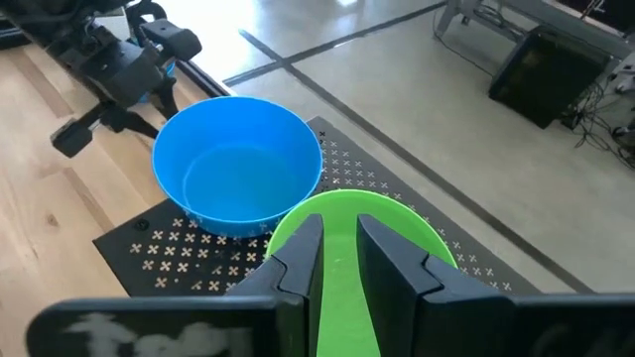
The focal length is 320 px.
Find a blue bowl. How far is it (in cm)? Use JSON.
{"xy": [236, 153], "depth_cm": 28.3}
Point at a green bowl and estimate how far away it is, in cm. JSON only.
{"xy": [347, 333], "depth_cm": 20.9}
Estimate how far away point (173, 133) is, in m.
0.239
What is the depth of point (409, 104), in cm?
211.5
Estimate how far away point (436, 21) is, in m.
2.992
